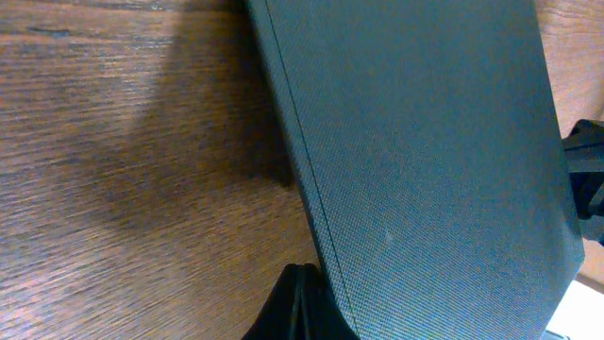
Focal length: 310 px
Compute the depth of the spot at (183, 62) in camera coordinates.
8.0 cm.

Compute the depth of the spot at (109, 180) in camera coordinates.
7.8 cm.

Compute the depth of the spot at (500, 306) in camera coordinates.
12.7 cm.

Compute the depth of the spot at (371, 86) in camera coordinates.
9.5 cm.

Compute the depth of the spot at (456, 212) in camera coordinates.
11.5 cm.

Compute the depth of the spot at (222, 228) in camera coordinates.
10.7 cm.

